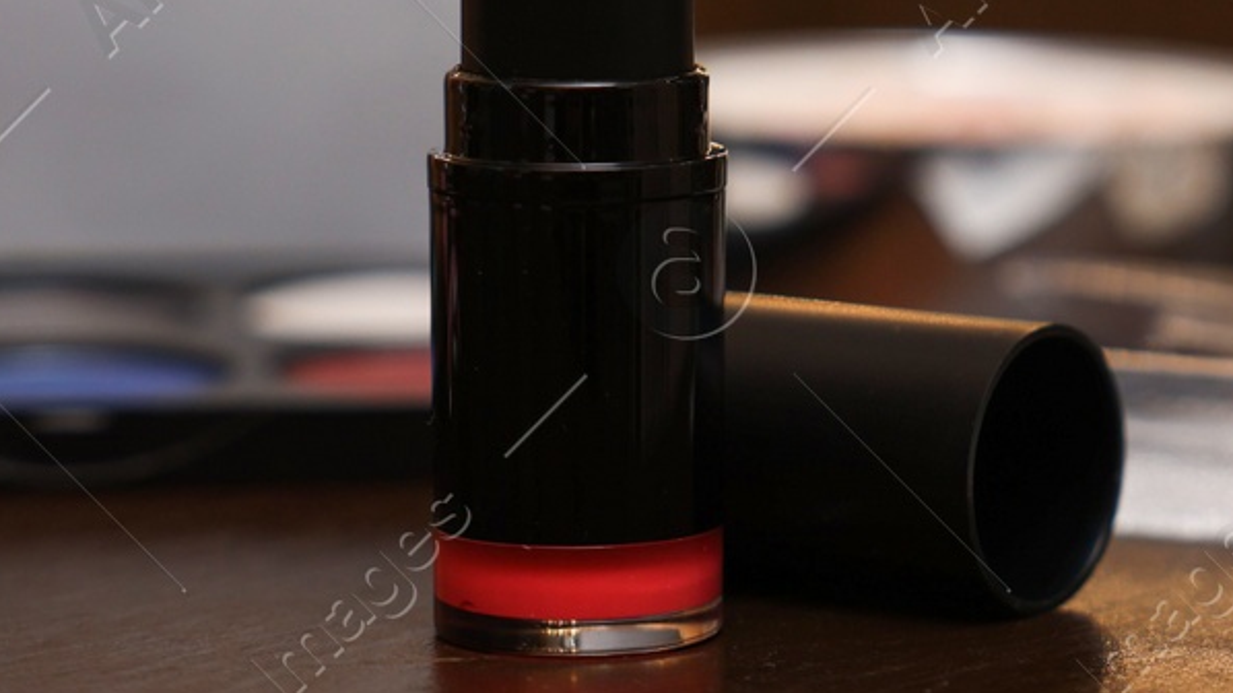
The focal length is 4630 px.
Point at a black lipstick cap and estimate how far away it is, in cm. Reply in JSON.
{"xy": [916, 458], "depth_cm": 39.4}
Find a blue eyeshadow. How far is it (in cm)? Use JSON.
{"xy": [58, 376], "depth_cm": 44.7}
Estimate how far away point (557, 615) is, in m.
0.386
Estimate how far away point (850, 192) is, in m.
0.523
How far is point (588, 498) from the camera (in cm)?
38.5
